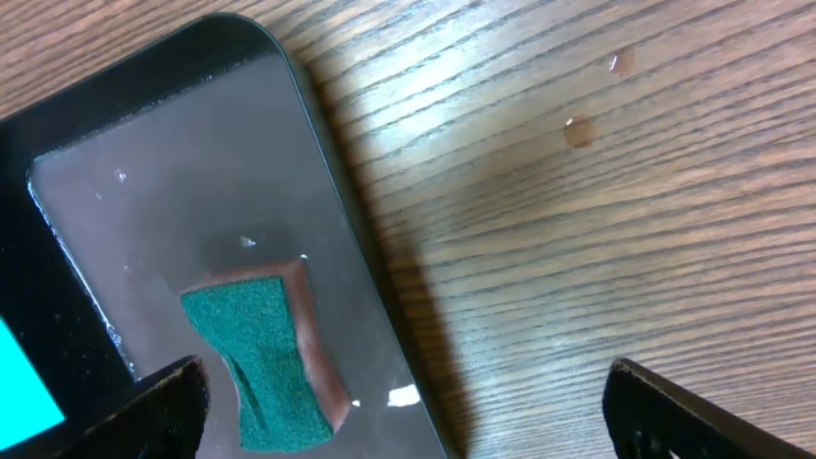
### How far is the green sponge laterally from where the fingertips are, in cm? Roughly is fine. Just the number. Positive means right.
-8

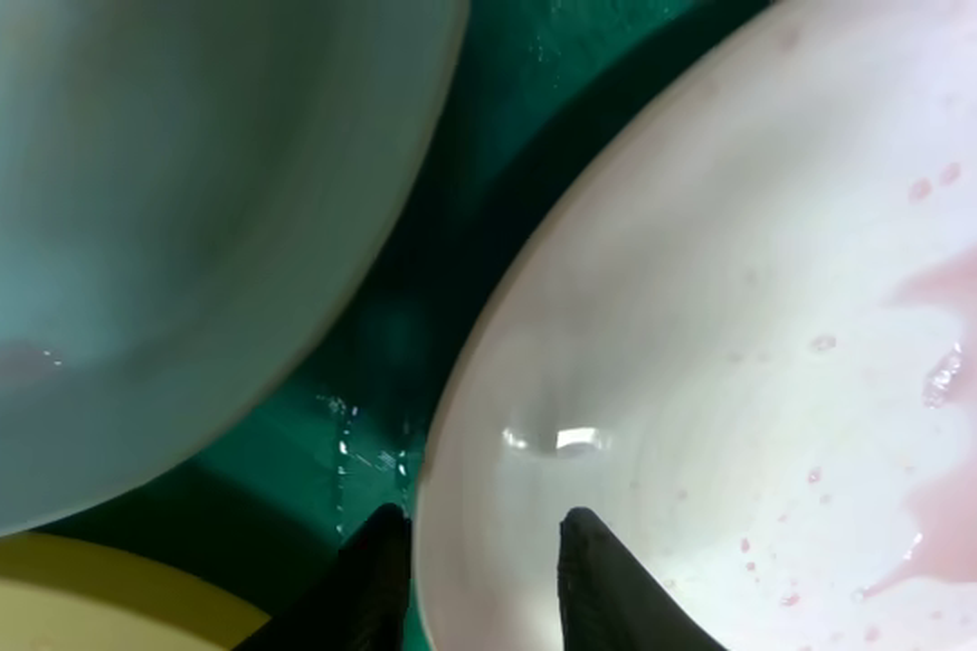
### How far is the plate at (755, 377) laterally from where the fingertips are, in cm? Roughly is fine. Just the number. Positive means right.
5

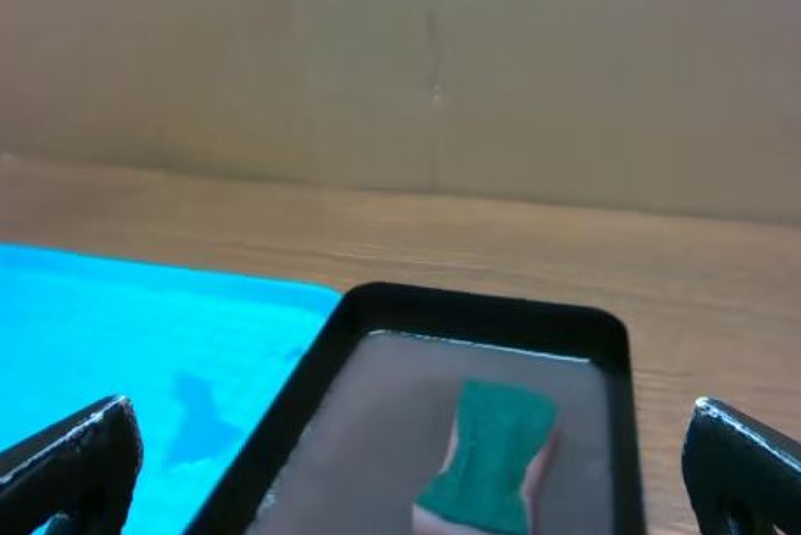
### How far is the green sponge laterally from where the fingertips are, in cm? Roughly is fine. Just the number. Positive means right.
5

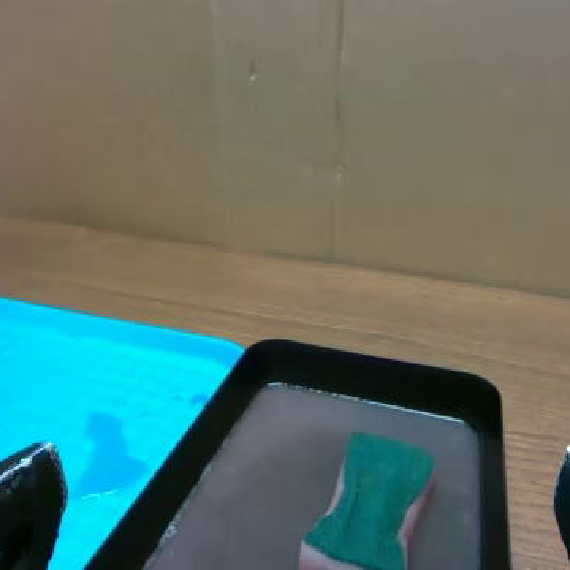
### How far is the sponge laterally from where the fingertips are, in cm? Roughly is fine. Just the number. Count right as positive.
3

